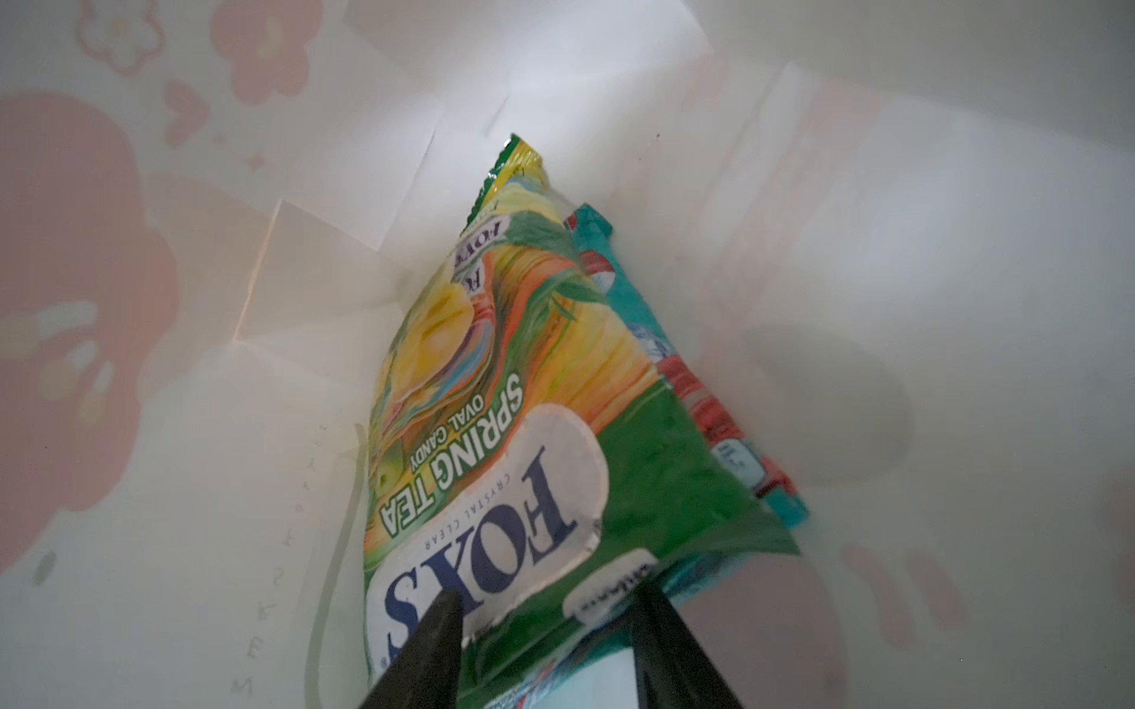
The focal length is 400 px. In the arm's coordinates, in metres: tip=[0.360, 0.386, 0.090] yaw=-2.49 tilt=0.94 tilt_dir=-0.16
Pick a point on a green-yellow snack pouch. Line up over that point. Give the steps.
Green-yellow snack pouch: pixel (550, 483)
Where the gripper would land: (541, 609)
Gap right in the picture ≈ 0.003 m
Gap up in the picture ≈ 0.028 m
Picture right, in the arm's axes = (cos(yaw), sin(yaw)) = (cos(-2.49), sin(-2.49)) = (-0.795, -0.606)
Picture up, in the arm's axes = (-sin(yaw), cos(yaw)) = (0.606, -0.795)
Move = gap right × picture right + gap up × picture up = 0.003 × (-0.795, -0.606) + 0.028 × (0.606, -0.795) = (0.015, -0.024) m
Target = tip + move = (0.360, 0.386) + (0.015, -0.024) = (0.375, 0.362) m
Length of the move = √(0.015² + (-0.024)²) = 0.028 m
Lined up before moving (within 0.02 m)? 0.028 ≥ 0.02, so no
